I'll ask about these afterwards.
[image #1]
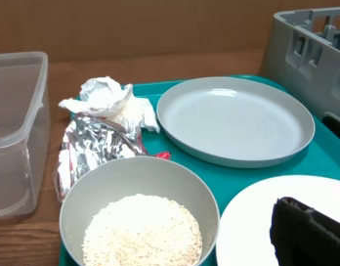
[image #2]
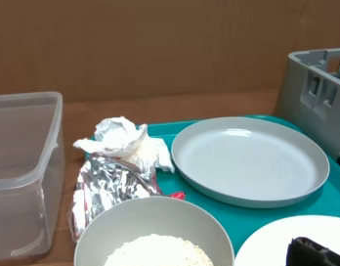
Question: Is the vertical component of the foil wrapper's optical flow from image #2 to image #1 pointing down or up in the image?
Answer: up

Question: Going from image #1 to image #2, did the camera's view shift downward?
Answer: no

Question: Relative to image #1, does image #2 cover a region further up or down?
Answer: up

